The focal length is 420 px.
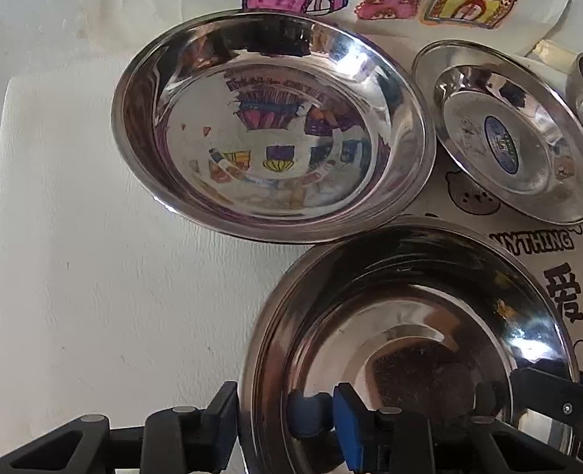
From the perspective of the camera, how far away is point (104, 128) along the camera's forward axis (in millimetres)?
218

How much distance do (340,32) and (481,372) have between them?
0.21 metres

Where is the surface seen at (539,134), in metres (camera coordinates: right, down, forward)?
(0.194, -0.086, 0.284)

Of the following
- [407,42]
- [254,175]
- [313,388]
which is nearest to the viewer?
[313,388]

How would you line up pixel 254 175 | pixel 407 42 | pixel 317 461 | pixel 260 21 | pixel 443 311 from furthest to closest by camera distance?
pixel 407 42, pixel 260 21, pixel 254 175, pixel 443 311, pixel 317 461

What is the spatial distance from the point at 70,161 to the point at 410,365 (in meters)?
0.20

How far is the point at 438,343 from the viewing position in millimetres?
182

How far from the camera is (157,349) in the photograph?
17.3 centimetres

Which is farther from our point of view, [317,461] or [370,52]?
[370,52]

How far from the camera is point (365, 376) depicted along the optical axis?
0.17 metres

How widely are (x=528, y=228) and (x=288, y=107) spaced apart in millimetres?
167

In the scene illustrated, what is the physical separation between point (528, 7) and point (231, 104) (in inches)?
10.79

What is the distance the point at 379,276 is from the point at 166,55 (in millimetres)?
163

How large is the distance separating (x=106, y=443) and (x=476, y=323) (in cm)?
16.8

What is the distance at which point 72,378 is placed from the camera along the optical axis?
0.16 meters

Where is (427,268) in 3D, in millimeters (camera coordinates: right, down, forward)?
(62, 14, 185)

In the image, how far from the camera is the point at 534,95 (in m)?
0.28

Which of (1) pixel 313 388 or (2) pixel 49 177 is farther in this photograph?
(2) pixel 49 177

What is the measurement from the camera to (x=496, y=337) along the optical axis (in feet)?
0.59

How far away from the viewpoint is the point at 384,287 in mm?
183

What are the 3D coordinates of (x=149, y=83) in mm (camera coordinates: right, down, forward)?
(-73, -82, 202)

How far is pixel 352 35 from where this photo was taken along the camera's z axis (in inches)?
9.53

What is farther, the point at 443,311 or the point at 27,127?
the point at 27,127
